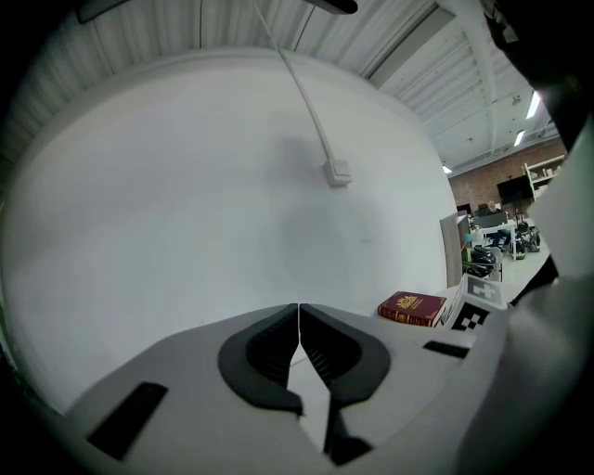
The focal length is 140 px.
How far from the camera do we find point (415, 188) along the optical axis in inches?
28.30

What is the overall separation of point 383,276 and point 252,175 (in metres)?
0.605

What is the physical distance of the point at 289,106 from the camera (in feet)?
1.513

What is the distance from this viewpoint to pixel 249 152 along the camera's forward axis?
0.383 meters

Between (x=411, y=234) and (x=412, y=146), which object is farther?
(x=412, y=146)

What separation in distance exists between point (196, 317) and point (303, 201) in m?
0.443

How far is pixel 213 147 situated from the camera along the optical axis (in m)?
0.347

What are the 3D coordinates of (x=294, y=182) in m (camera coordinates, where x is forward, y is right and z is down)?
(0.423, -0.013, -0.171)

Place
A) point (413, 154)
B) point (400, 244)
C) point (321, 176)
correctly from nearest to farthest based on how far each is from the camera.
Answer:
1. point (321, 176)
2. point (400, 244)
3. point (413, 154)

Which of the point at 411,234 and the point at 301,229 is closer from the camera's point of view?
the point at 301,229

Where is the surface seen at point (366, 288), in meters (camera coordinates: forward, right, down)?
(0.472, 0.249, 0.194)

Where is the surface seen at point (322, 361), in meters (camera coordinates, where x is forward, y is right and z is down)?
(0.074, 0.016, 0.083)

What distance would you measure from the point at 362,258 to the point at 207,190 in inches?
21.34

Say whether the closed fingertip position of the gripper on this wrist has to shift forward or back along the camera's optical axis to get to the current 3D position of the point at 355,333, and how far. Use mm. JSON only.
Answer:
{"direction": "back", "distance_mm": 51}

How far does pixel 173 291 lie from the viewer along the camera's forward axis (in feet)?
0.891

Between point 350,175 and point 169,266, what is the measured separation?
0.613 metres

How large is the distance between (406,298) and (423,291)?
1.161ft

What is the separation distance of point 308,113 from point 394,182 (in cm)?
54.3

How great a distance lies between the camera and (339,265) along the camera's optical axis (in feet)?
1.451

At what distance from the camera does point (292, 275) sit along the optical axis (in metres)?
0.385

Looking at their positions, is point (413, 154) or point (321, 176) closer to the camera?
point (321, 176)

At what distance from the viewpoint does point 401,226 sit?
23.49 inches

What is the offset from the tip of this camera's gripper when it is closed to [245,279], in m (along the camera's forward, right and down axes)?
(0.231, -0.145, 0.058)

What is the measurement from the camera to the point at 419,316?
328mm

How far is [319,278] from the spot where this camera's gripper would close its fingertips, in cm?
31.7

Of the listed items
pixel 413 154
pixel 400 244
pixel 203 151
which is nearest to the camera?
pixel 203 151

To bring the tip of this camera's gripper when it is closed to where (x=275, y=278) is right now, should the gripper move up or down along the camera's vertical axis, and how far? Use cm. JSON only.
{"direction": "down", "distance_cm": 6.1}
